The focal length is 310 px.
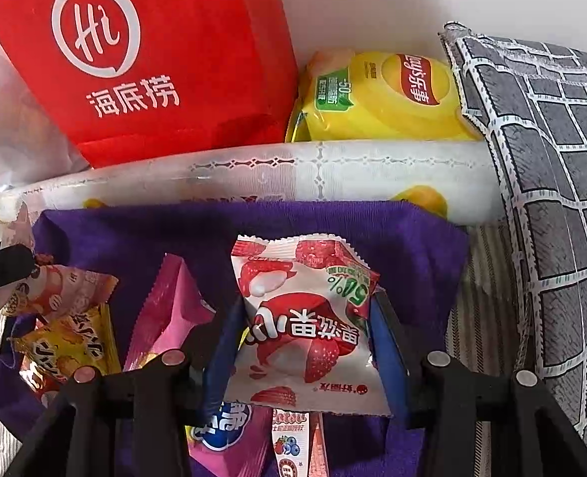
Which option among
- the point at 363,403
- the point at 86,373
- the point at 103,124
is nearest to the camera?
the point at 86,373

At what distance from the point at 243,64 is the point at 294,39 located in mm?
124

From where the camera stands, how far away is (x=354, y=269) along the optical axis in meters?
0.12

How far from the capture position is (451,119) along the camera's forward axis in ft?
0.67

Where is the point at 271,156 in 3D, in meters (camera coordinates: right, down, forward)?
(-0.014, -0.051, 0.186)

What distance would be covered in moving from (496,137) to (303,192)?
0.382 ft

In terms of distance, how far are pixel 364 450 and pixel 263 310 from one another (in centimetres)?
10.7

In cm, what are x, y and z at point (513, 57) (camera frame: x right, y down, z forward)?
(16.5, -13.4, 15.7)

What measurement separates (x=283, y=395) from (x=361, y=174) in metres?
0.13

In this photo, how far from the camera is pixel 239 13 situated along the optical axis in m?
0.13

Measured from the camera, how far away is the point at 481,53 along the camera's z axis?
0.14 m

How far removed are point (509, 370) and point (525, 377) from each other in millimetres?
121

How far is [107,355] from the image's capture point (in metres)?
0.17

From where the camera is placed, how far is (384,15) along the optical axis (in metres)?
0.21

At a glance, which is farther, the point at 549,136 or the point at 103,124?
the point at 103,124

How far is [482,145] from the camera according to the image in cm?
16.9

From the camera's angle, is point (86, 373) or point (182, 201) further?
point (182, 201)

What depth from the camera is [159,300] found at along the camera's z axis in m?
0.14

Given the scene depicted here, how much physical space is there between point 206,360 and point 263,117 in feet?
0.57

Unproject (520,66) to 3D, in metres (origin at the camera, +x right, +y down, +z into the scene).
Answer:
(0.170, -0.126, 0.156)

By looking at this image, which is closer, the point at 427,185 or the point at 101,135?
the point at 427,185

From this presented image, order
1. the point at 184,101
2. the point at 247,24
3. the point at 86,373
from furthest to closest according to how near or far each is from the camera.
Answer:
the point at 184,101, the point at 247,24, the point at 86,373

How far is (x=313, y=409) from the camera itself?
96 mm
